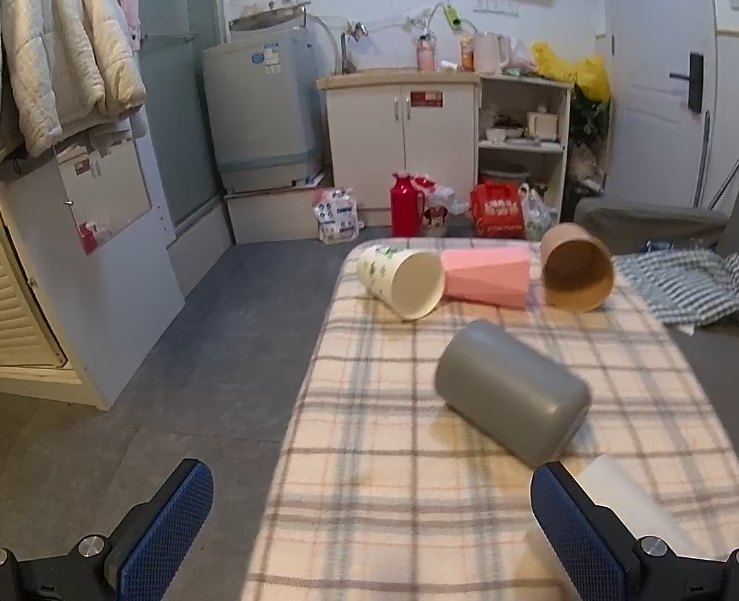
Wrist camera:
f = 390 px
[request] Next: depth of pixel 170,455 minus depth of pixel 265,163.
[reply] -91.8 centimetres.
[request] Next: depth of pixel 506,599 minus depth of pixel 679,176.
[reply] -100.5 centimetres.
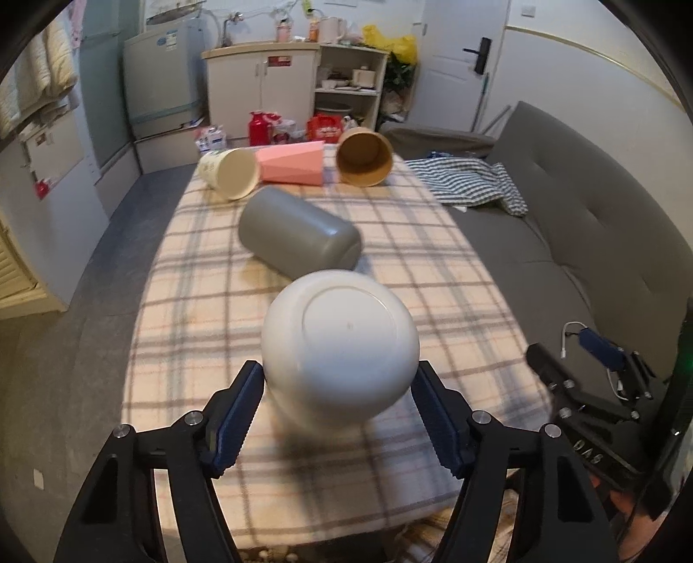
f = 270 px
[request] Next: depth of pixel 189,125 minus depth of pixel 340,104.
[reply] -33.1 centimetres.
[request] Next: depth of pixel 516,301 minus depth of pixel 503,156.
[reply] -30.8 centimetres.
